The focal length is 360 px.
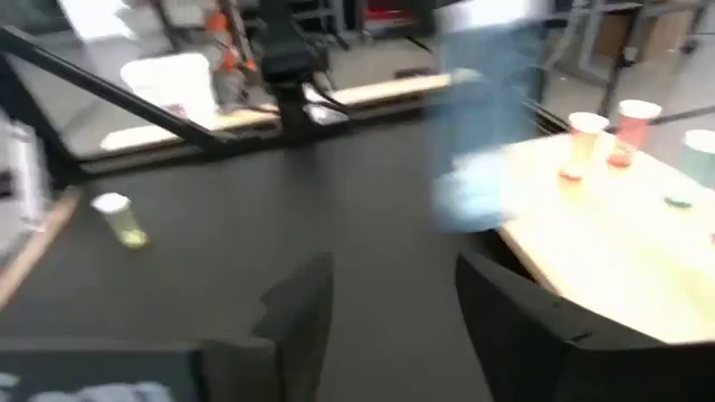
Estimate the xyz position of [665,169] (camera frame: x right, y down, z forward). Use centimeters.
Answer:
(30.8, -3.4, 35.9)

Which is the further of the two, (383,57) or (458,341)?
(383,57)

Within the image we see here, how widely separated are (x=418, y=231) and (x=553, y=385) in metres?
0.331

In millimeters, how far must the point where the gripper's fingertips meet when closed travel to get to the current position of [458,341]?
209

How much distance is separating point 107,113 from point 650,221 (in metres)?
3.671

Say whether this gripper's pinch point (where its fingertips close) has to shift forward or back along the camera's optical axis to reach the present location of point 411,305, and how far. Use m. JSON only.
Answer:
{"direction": "forward", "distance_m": 0.208}

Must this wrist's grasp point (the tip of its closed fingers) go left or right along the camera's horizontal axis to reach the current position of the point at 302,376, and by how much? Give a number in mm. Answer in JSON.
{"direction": "left", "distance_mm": 22}

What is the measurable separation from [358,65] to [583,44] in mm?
1862

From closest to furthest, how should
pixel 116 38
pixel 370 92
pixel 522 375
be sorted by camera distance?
pixel 522 375 < pixel 370 92 < pixel 116 38

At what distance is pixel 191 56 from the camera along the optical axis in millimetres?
2116

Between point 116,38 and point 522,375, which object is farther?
point 116,38

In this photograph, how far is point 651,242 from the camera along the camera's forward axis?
0.288 m

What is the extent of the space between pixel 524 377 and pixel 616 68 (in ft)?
11.428

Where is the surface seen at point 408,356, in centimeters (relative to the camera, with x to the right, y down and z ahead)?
(3.8, 12.0, 27.9)

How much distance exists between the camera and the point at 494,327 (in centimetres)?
8.1

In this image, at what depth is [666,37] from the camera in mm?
2829

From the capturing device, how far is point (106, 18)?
412.3cm

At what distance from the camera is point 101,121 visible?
9.477 ft

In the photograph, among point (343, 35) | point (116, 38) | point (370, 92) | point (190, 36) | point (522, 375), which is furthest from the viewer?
point (116, 38)

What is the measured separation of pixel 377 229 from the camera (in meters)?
0.401

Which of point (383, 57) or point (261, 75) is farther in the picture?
point (383, 57)

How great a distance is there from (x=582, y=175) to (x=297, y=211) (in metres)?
0.314

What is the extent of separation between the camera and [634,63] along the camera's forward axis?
285.9 centimetres

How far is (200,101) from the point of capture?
6.984 ft

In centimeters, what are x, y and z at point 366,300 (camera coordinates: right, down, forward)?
(0.7, 8.9, 32.6)

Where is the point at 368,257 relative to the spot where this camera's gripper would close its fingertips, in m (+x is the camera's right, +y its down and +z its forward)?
(-0.001, 0.037, 0.259)

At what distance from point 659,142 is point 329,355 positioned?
237.9 cm
